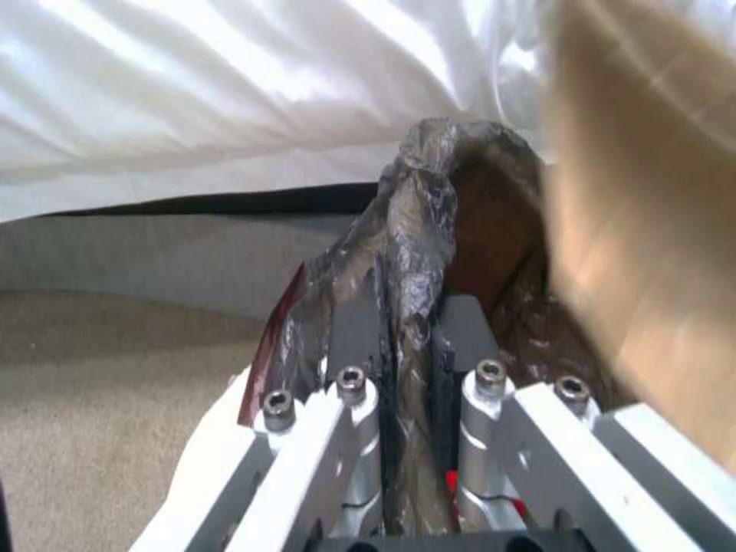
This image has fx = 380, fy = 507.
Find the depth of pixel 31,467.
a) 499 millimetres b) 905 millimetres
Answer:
a
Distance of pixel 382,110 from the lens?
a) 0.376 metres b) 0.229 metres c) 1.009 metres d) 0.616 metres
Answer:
a
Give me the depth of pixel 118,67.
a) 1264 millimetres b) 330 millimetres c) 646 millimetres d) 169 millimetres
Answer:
b
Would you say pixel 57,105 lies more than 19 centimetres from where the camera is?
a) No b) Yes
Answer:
b
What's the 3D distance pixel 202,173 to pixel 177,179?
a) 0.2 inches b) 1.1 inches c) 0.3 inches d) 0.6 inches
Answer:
b
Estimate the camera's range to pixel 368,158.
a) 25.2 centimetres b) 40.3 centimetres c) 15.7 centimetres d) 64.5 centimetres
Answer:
b
